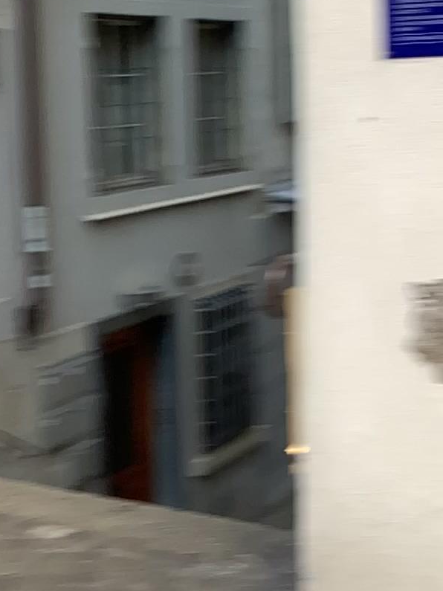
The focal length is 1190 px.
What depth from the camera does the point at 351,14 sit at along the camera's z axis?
249 cm

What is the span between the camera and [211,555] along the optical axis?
3.34 m

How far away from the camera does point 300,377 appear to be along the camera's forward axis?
8.87 ft

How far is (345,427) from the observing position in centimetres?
265

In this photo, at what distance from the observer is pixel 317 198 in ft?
8.54

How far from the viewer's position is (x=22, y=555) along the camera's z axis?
336 centimetres
